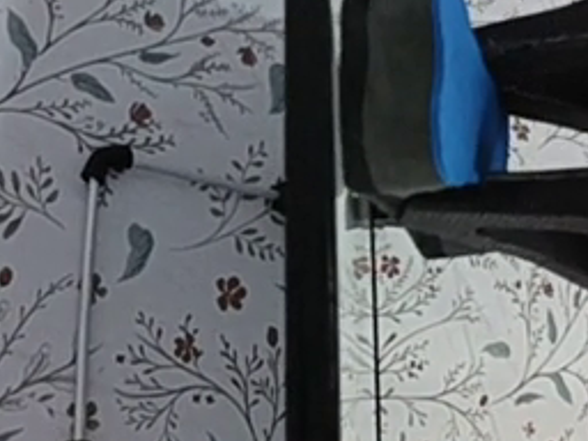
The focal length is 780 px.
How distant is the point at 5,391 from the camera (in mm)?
289

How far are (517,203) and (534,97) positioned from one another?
0.038 meters

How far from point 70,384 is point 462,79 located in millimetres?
229

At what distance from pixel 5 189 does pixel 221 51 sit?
0.469ft

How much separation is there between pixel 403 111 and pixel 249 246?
0.841 feet

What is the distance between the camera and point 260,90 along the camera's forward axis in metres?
0.409

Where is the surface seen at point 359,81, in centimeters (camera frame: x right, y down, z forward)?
(1.1, -2.3, 12.8)

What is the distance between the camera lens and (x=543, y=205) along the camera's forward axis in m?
0.136

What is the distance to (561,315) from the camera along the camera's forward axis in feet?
1.667

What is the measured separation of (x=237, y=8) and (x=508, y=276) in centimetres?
23.7

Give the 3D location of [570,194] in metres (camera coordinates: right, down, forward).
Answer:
(0.049, -0.004, 0.134)

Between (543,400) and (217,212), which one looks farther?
(543,400)

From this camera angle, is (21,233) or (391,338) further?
(391,338)

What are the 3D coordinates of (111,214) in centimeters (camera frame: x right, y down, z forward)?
(-8.0, -0.2, 33.9)

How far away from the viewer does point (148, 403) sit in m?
0.324

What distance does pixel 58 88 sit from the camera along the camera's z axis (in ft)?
1.112

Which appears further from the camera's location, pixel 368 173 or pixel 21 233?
pixel 21 233

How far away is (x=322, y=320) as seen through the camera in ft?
0.276

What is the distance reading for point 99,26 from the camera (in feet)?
1.181

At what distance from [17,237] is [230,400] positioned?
118 mm

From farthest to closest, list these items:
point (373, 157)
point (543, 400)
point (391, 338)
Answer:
1. point (543, 400)
2. point (391, 338)
3. point (373, 157)

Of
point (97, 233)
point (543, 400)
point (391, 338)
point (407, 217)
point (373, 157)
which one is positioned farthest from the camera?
point (543, 400)

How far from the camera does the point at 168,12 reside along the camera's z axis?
387 mm
